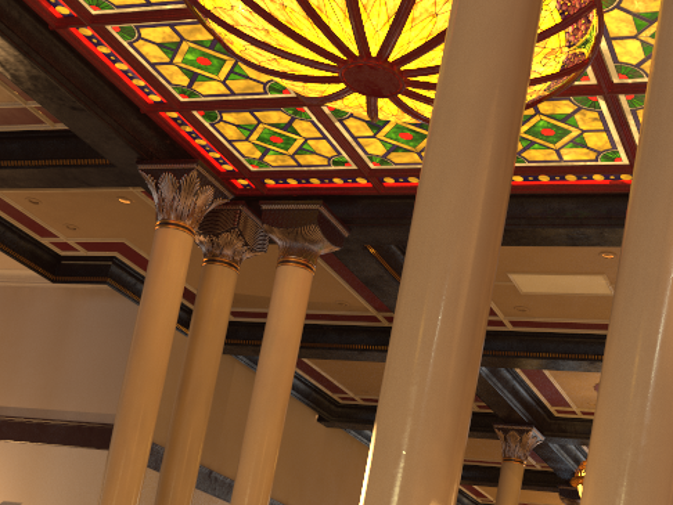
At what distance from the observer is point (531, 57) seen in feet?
16.1

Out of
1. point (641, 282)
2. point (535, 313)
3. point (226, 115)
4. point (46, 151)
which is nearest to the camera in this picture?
point (641, 282)

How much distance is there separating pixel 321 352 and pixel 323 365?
5.98ft

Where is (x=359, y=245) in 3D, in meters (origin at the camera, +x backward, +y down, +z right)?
(-12.49, -0.06, 0.22)

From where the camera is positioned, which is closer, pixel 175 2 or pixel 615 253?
pixel 175 2

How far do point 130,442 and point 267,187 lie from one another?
300cm

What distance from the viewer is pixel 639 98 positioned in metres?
9.47

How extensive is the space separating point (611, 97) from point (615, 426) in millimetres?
5843

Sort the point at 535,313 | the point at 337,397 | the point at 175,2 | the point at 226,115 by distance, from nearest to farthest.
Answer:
1. the point at 175,2
2. the point at 226,115
3. the point at 535,313
4. the point at 337,397

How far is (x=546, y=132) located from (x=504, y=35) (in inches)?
217

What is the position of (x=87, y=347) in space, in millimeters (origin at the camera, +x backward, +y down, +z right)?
(-15935, 1235, -3185)

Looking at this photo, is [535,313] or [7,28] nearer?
[7,28]

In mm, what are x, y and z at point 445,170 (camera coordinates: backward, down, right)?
(-4646, -291, 396)

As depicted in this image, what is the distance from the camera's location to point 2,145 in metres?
12.5

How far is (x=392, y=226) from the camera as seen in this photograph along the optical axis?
39.1ft

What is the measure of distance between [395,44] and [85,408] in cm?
865

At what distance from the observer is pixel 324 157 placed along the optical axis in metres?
11.5

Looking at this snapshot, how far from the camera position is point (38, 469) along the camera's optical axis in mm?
15511

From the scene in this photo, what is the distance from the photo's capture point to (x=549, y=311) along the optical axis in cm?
1412

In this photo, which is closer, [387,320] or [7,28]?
[7,28]

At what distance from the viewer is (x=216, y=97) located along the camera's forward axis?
1083 cm

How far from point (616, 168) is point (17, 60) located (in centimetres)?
489

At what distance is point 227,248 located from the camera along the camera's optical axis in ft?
39.7
